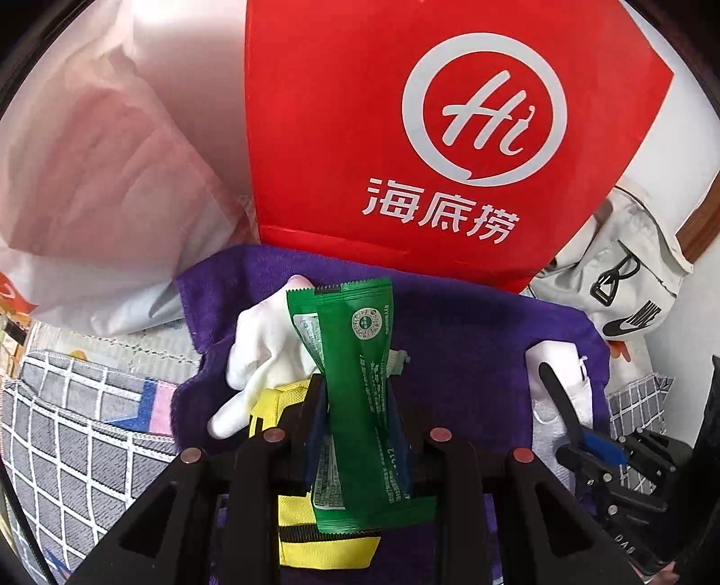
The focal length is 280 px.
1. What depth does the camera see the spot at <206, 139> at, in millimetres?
I'd estimate 180 millimetres.
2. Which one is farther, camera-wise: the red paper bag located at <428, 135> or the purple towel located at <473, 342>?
the purple towel
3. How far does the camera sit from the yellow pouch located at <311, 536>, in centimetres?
The camera is 10.4 centimetres from the yellow pouch located at <311, 536>.
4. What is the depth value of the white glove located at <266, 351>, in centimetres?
About 12.8 centimetres from the camera.
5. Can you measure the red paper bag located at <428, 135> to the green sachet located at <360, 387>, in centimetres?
That's roughly 11.9 centimetres.
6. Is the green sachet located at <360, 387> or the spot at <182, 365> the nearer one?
The green sachet located at <360, 387>.
